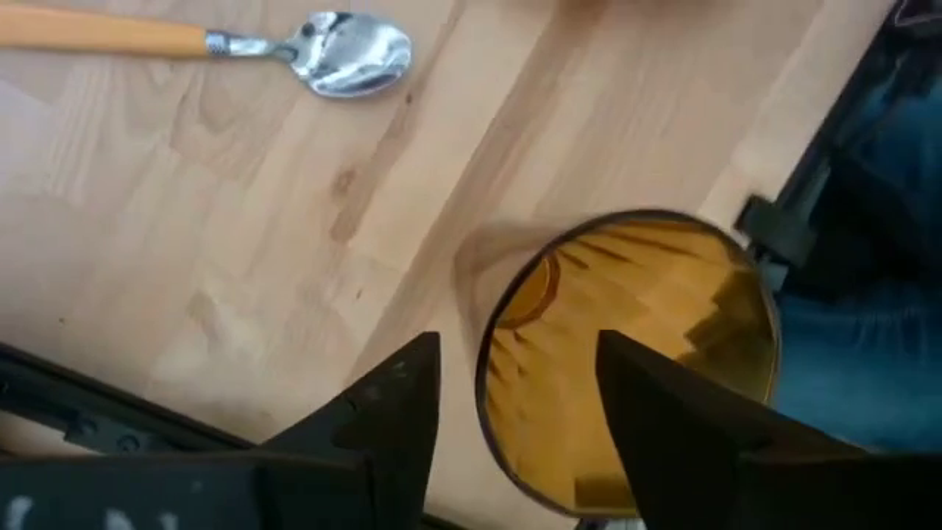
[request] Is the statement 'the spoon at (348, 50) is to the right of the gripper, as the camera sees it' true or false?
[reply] False
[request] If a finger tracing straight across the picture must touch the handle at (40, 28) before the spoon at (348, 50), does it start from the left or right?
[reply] Left
